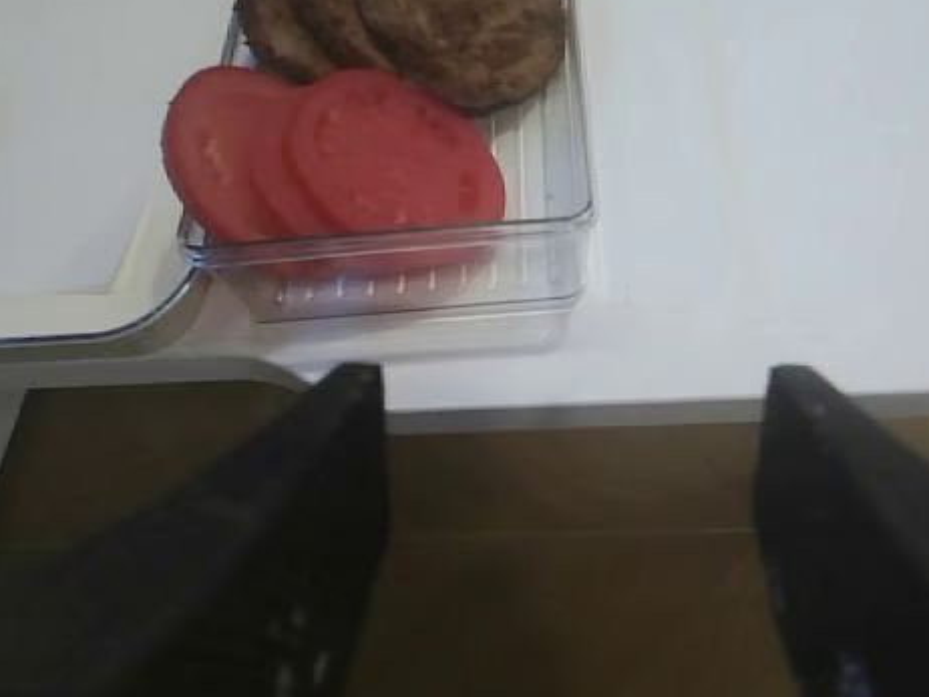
Distance from the end of the fingers to the patty at (461, 3), please. In inches, please.
Looks like 11.6 in.
